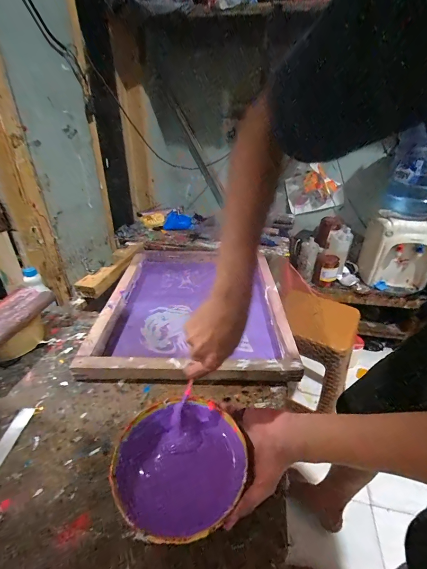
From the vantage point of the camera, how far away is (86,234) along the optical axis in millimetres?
1028

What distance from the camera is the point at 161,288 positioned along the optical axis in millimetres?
865

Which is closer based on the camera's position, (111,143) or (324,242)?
(111,143)

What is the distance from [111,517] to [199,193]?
142.7 centimetres

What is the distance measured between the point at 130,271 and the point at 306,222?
1.038 meters

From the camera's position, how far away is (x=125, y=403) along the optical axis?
0.520 metres

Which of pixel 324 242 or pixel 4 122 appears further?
pixel 324 242

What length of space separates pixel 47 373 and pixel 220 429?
0.389 metres

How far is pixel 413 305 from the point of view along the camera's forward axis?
4.229ft

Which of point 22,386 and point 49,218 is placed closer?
point 22,386

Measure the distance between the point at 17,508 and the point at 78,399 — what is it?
170 millimetres

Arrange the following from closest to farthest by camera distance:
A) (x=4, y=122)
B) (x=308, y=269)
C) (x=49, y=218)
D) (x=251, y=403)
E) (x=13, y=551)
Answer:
(x=13, y=551), (x=251, y=403), (x=4, y=122), (x=49, y=218), (x=308, y=269)

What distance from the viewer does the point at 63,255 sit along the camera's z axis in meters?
0.905

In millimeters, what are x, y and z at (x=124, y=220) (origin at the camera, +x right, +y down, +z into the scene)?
(-443, -320, 1391)

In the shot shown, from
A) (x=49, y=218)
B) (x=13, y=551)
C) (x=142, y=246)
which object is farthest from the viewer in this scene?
(x=142, y=246)

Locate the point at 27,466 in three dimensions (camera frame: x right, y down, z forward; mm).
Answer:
(-280, 275, 420)

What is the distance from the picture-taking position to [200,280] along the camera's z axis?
896 millimetres

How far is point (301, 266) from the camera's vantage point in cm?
130.1

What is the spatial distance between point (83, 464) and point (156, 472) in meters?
0.130

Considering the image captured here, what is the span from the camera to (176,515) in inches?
13.83

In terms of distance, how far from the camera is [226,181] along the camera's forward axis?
54.49 inches

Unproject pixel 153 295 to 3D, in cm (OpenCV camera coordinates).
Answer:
(-17.8, 3.2, 83.0)

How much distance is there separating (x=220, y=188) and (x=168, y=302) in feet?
2.745
